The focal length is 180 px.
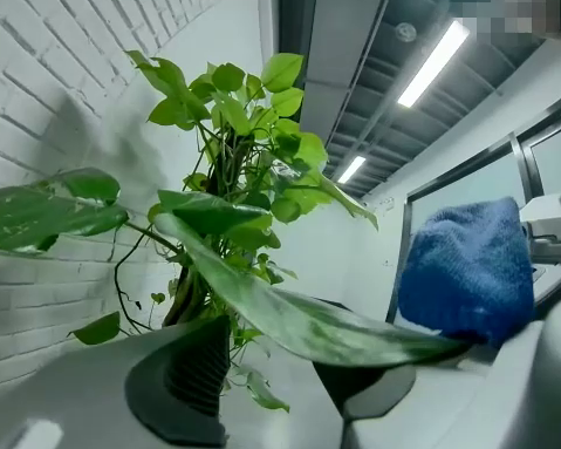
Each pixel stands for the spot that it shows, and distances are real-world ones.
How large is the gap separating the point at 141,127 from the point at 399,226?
369.0 cm

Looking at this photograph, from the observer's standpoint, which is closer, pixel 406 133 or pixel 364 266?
pixel 406 133

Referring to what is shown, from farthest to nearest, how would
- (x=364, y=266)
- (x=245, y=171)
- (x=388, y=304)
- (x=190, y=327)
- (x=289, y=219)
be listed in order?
(x=364, y=266), (x=388, y=304), (x=245, y=171), (x=289, y=219), (x=190, y=327)

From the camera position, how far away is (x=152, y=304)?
68.9 centimetres

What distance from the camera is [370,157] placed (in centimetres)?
332.8

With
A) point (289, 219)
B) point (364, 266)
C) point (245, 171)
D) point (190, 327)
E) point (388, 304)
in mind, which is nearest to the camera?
point (190, 327)

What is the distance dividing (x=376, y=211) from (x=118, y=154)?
176.94 inches

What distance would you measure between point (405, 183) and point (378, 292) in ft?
7.050

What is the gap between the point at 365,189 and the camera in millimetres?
4547

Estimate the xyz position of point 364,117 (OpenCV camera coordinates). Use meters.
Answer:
(1.324, -1.666, 2.425)

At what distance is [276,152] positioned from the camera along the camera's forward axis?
512 millimetres

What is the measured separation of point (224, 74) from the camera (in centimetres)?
36.0

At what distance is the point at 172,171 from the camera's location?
0.665m

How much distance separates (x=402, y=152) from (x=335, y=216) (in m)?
2.186

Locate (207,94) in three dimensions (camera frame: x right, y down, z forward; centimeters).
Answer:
(-18.4, -34.5, 38.6)

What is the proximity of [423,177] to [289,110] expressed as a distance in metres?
3.155

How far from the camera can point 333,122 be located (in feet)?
7.727

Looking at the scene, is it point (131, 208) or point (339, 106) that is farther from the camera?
point (339, 106)

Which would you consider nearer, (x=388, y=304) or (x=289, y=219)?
(x=289, y=219)

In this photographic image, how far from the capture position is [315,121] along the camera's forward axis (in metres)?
2.423

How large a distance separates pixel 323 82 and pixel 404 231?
2.603 meters

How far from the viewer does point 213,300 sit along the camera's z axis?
1.297ft

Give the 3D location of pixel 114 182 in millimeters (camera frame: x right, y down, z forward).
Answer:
(-260, -71, 210)
